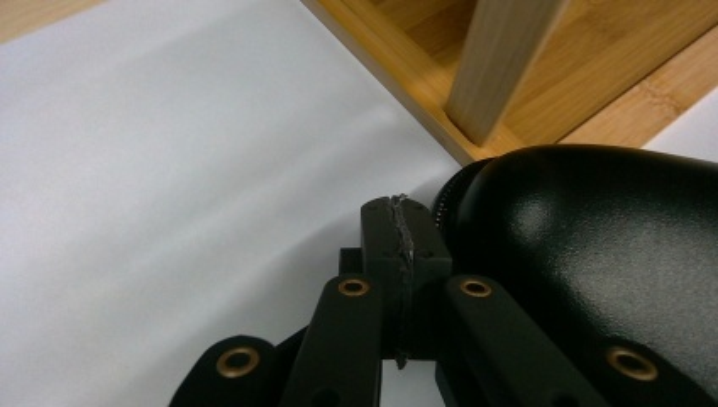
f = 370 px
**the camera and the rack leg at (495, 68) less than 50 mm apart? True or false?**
false

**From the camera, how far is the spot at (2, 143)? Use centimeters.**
15.5

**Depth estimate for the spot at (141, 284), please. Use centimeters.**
13.1

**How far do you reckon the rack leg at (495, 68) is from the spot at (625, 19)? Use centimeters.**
11.2

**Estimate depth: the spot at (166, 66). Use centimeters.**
16.9

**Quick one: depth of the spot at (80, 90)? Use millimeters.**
165

